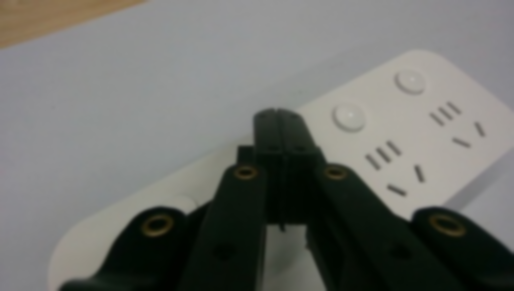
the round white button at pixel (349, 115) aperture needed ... 0.016 m
